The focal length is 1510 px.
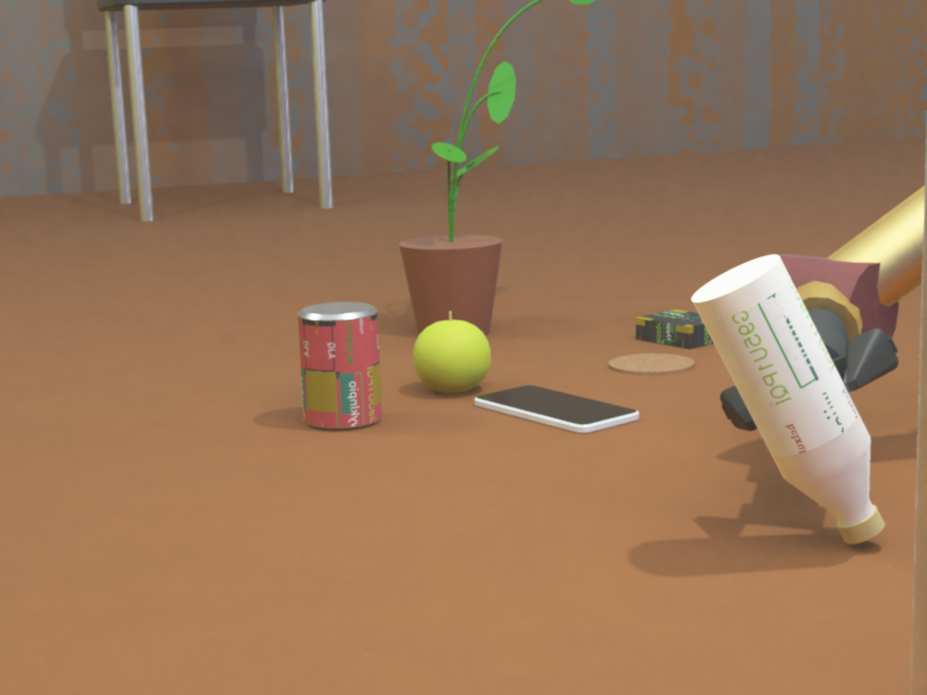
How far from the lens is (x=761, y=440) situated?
132.1 centimetres

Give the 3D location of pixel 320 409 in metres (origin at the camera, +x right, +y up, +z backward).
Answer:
(-0.132, -0.058, -1.397)

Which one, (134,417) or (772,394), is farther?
(134,417)

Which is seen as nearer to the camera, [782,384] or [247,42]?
[782,384]

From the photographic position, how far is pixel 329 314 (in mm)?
1379

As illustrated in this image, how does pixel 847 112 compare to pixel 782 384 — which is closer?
pixel 782 384

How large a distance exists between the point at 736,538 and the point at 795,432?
0.359 feet

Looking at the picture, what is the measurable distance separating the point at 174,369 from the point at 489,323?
38.1cm

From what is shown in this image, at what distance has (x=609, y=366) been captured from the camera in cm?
161.8

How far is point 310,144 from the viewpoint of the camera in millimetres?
3914

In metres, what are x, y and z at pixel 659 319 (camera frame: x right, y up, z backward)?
(0.226, 0.032, -1.740)

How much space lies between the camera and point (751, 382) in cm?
100.3

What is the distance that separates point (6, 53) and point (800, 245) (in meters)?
2.095

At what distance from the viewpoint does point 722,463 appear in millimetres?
1256

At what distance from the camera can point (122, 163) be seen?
11.267 feet

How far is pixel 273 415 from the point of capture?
147.0 centimetres

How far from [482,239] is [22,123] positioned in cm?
218.6
